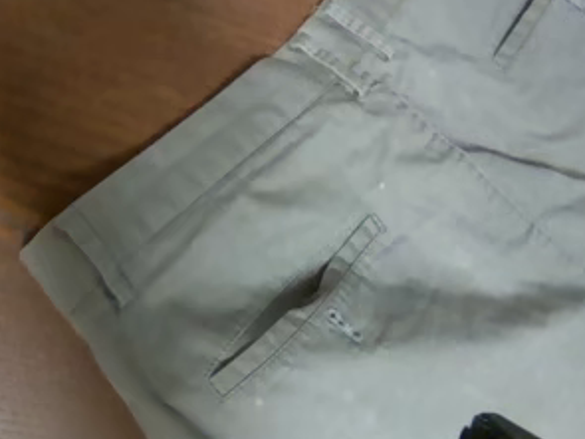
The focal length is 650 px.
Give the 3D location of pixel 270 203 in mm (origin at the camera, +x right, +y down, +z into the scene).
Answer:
(-13, -9, 352)

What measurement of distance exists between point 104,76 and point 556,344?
31.4 cm

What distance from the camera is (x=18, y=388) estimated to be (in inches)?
11.30

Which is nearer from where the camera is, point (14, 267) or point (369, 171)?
point (14, 267)

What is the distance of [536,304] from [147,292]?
24.3 cm

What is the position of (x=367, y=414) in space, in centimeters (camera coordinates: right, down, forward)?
(4.0, 10.7, 36.3)

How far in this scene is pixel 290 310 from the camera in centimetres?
35.0

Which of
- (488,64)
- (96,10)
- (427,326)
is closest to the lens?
(96,10)

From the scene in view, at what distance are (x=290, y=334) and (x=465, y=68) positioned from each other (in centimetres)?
20.1

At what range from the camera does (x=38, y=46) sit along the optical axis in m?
0.309

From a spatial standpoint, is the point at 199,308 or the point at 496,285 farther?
the point at 496,285

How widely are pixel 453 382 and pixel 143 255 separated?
196 mm

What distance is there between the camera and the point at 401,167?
1.282ft

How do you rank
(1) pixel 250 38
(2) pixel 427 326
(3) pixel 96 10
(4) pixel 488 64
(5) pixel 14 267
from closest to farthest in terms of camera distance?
(5) pixel 14 267 → (3) pixel 96 10 → (1) pixel 250 38 → (2) pixel 427 326 → (4) pixel 488 64

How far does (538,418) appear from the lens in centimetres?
40.7

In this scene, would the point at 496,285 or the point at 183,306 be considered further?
the point at 496,285

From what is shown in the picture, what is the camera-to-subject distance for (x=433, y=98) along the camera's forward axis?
40.6 centimetres

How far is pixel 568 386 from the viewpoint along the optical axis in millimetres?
420

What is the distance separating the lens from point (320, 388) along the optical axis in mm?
353

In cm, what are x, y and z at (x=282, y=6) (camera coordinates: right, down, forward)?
(-0.7, -12.1, 37.0)

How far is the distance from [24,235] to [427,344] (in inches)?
9.13

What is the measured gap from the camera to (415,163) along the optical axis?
395 millimetres

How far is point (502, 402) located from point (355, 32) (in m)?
0.235
